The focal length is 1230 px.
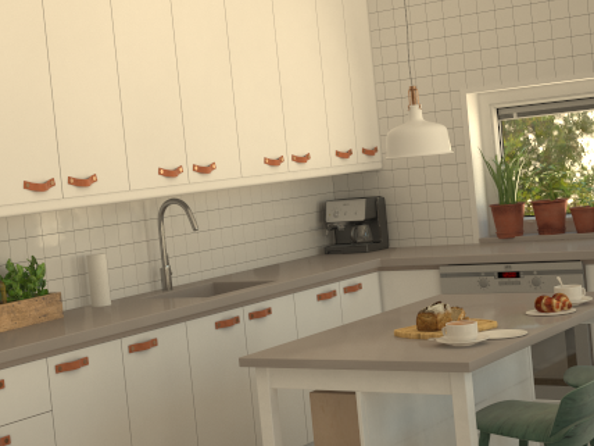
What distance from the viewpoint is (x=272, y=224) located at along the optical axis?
6.52 meters

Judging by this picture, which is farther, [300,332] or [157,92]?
[300,332]

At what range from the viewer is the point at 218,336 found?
16.9 ft

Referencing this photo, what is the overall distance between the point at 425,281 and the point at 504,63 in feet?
3.99

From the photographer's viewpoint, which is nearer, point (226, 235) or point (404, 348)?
point (404, 348)

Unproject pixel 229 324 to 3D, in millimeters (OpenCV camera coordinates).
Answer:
(-285, 427, 5186)

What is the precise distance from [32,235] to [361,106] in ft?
7.56

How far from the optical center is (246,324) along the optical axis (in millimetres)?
5321

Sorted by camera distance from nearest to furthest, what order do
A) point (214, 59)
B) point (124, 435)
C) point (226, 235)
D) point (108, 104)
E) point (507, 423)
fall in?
point (507, 423), point (124, 435), point (108, 104), point (214, 59), point (226, 235)

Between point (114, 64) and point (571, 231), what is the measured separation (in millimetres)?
2689

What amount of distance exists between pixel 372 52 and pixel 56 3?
2485mm

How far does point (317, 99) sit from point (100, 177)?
173 centimetres

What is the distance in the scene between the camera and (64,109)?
187 inches

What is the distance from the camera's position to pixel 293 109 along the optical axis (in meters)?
6.14

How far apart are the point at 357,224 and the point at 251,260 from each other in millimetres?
700

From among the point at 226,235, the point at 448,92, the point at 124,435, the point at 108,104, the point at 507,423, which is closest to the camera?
the point at 507,423

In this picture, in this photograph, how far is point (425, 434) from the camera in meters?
4.09

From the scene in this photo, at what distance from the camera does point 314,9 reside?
6350mm

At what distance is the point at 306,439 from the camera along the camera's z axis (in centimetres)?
566

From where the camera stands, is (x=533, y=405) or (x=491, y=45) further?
(x=491, y=45)

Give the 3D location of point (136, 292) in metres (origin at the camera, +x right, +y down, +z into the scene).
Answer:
(-0.73, 0.32, 5.57)

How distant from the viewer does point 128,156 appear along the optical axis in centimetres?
507

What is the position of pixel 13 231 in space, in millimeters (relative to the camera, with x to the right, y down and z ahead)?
(-1157, 34, 4944)
